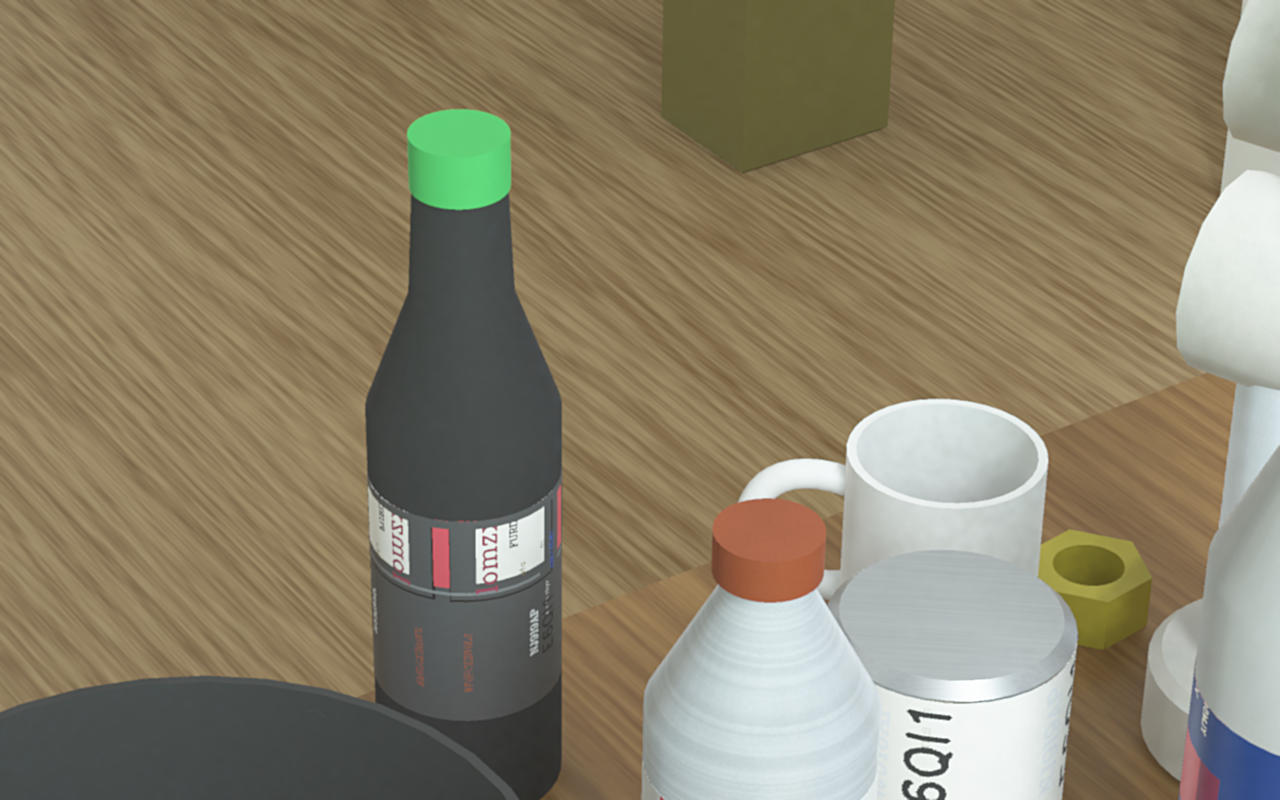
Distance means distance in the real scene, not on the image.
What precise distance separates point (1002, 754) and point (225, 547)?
135.5cm

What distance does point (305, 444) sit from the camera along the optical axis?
2.409 m

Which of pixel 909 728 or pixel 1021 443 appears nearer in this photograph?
pixel 909 728

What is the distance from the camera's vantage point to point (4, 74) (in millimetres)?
2881

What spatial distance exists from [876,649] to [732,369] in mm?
1502

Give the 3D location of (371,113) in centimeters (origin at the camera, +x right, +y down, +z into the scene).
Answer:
(-21.9, -23.3, 283.0)

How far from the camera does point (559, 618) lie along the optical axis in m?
1.093

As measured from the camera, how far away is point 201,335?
2.531m

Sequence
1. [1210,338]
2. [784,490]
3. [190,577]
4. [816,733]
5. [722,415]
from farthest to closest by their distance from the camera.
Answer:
1. [722,415]
2. [190,577]
3. [784,490]
4. [1210,338]
5. [816,733]

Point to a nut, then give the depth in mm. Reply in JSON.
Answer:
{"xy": [1098, 585], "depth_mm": 1214}

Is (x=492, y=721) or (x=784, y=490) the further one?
(x=784, y=490)

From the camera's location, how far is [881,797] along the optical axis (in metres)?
1.013

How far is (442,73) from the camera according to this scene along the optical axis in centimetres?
289.3

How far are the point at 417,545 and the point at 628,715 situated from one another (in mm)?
134

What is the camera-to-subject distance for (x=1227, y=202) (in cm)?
104.9

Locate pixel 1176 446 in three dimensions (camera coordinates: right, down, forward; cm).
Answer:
(20.1, 1.7, 129.8)

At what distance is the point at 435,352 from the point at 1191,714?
0.820 ft

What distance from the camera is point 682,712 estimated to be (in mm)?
926
